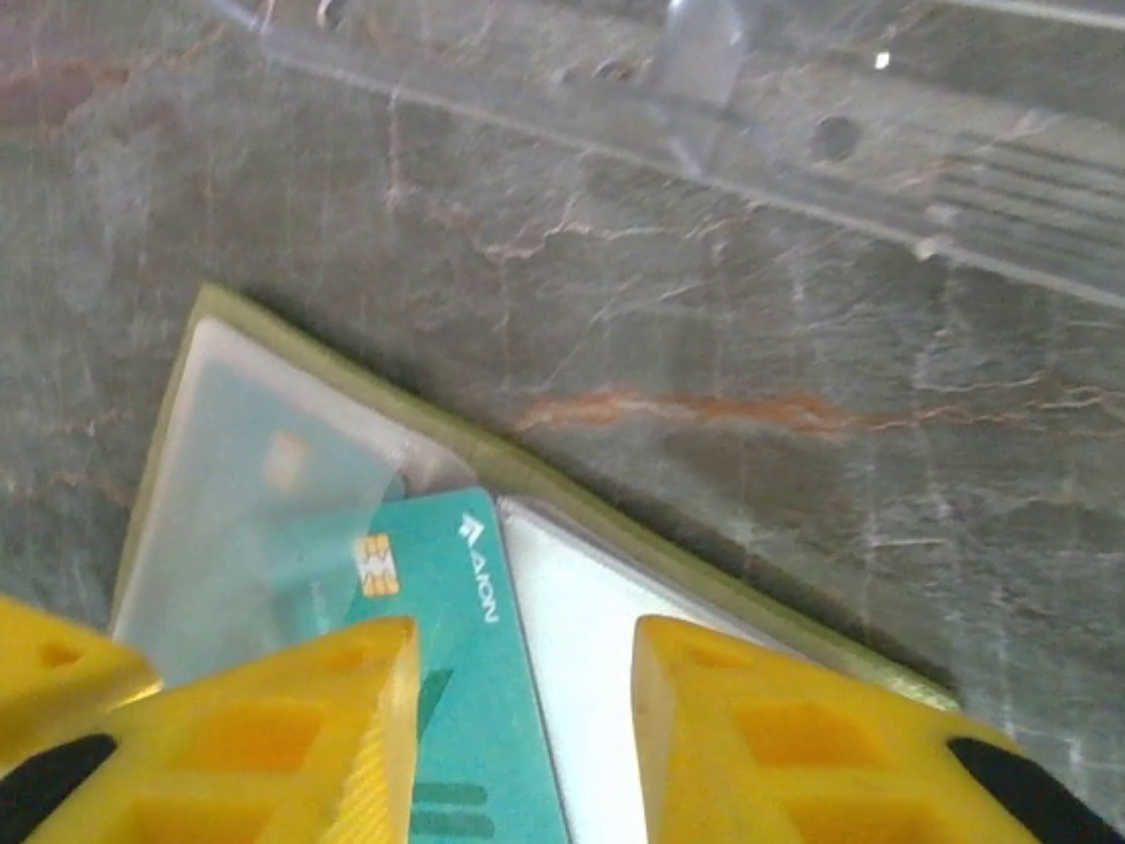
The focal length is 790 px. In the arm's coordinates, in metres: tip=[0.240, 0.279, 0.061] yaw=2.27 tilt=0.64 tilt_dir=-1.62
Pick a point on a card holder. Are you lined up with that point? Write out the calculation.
Card holder: at (578, 616)
Where the gripper would land if lowered vertically: (636, 573)
Offset right in the image ≈ -0.009 m
Offset up in the image ≈ -0.008 m
Image right, in the arm's axes = (cos(yaw), sin(yaw)) = (cos(2.27), sin(2.27)) = (-0.644, 0.765)
Image up, in the arm's axes = (-sin(yaw), cos(yaw)) = (-0.765, -0.644)
Move = offset right × image right + offset up × image up = -0.009 × (-0.644, 0.765) + (-0.008) × (-0.765, -0.644) = (0.012, -0.002) m
Target = tip + move = (0.240, 0.279) + (0.012, -0.002) = (0.252, 0.277) m
Length of the move = √(0.012² + (-0.002)²) = 0.012 m
Lined up (within 0.02 m)? 0.012 < 0.02, so yes
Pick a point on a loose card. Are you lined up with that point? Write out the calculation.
Loose card: at (459, 669)
Where the gripper would land if lowered vertically: (636, 573)
Offset right in the image ≈ -0.032 m
Offset up in the image ≈ -0.020 m
Image right, in the arm's axes = (cos(yaw), sin(yaw)) = (cos(2.27), sin(2.27)) = (-0.644, 0.765)
Image up, in the arm's axes = (-sin(yaw), cos(yaw)) = (-0.765, -0.644)
Move = offset right × image right + offset up × image up = -0.032 × (-0.644, 0.765) + (-0.020) × (-0.765, -0.644) = (0.036, -0.012) m
Target = tip + move = (0.240, 0.279) + (0.036, -0.012) = (0.276, 0.267) m
Length of the move = √(0.036² + (-0.012)²) = 0.038 m
Lined up (within 0.02 m)? 0.038 ≥ 0.02, so no
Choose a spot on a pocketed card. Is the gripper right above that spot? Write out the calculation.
Pocketed card: at (257, 487)
Where the gripper would land if lowered vertically: (636, 573)
Offset right in the image ≈ -0.079 m
Offset up in the image ≈ 0.007 m
Image right, in the arm's axes = (cos(yaw), sin(yaw)) = (cos(2.27), sin(2.27)) = (-0.644, 0.765)
Image up, in the arm's axes = (-sin(yaw), cos(yaw)) = (-0.765, -0.644)
Move = offset right × image right + offset up × image up = -0.079 × (-0.644, 0.765) + 0.007 × (-0.765, -0.644) = (0.046, -0.065) m
Target = tip + move = (0.240, 0.279) + (0.046, -0.065) = (0.286, 0.214) m
Length of the move = √(0.046² + (-0.065)²) = 0.080 m
Lined up (within 0.02 m)? 0.080 ≥ 0.02, so no
